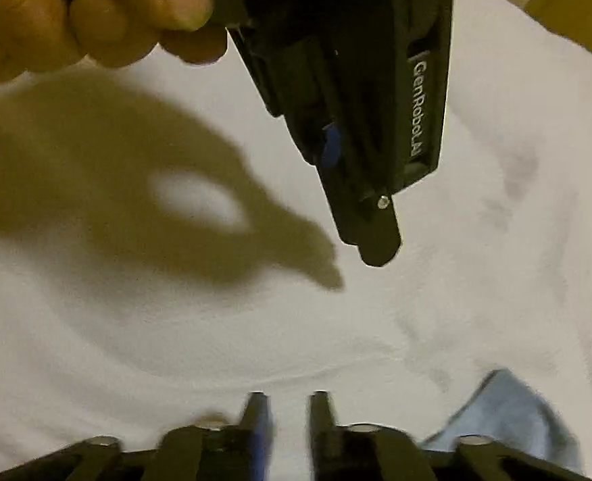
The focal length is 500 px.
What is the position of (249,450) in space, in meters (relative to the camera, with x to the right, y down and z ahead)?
(-0.009, 0.040, 0.090)

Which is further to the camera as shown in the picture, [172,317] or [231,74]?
[231,74]

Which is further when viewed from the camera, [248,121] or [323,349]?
[248,121]

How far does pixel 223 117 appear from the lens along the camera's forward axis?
0.250 meters

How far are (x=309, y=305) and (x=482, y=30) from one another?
523mm

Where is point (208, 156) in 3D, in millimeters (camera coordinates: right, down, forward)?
(-40, -39, 229)

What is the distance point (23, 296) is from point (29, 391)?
3.4cm

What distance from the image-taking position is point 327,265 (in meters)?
0.221

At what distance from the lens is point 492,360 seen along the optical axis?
0.762 feet

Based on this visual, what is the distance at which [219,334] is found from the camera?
0.180 metres

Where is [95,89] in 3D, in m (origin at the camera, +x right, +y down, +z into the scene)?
(-0.097, -0.075, 0.223)

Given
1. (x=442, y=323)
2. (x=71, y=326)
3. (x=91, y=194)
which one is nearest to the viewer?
(x=71, y=326)

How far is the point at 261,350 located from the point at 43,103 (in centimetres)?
14.9

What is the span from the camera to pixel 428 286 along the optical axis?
241mm

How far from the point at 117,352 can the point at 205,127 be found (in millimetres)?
125

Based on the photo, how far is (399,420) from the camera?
19.1 centimetres

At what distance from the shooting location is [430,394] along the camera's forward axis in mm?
204

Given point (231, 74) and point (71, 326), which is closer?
point (71, 326)

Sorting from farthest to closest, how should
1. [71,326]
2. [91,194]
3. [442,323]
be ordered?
[442,323], [91,194], [71,326]

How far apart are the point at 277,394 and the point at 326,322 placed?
0.130 ft

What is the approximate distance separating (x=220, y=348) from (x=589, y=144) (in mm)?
513

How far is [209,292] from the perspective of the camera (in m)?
0.188

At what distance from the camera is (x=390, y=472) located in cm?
7.5
